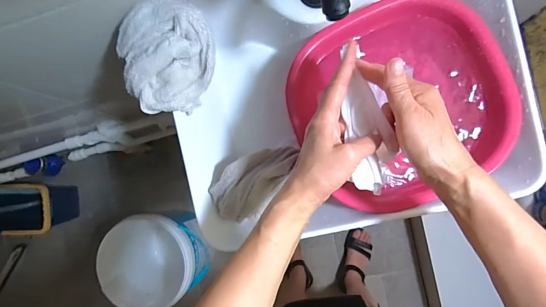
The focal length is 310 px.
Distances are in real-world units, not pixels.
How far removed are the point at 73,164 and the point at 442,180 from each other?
135.6cm

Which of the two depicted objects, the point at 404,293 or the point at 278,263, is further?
the point at 404,293

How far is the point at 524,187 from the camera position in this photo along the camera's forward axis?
39.8 centimetres

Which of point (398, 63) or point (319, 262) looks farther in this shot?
point (319, 262)

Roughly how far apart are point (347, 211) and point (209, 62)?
0.948 feet

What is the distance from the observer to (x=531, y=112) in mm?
393

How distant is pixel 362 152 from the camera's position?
315 mm

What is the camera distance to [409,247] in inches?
46.32

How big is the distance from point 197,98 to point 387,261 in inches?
40.28

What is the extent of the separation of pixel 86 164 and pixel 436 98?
1.351 meters

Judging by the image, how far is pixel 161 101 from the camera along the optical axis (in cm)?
44.9

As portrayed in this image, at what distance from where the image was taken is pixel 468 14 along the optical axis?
16.36 inches

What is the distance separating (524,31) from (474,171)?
2.961ft

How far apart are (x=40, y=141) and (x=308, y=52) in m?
1.040

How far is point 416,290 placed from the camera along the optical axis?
3.822 ft

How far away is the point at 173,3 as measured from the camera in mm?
435

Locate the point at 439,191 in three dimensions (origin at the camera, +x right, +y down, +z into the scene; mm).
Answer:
(161, 37, 298)

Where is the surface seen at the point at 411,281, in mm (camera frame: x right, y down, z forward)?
(531, 494, 1170)

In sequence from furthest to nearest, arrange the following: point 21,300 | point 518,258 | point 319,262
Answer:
1. point 21,300
2. point 319,262
3. point 518,258

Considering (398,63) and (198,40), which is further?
(198,40)

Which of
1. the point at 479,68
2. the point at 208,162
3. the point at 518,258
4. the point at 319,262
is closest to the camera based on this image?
the point at 518,258

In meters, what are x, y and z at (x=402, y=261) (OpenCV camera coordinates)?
(0.498, 0.417, 1.175)

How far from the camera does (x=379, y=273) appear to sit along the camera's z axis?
1176 millimetres
